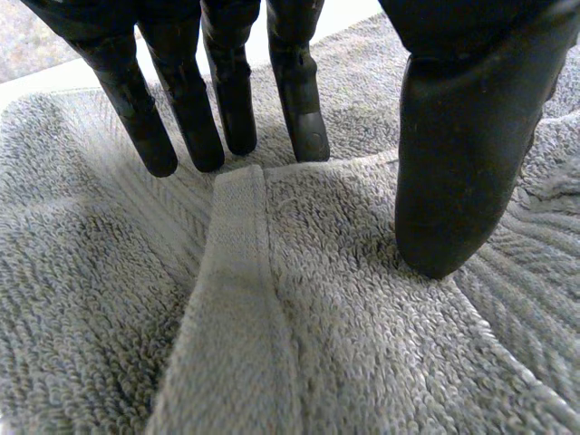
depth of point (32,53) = 42 centimeters.
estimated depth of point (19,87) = 40 centimeters.
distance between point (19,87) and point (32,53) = 5 centimeters.
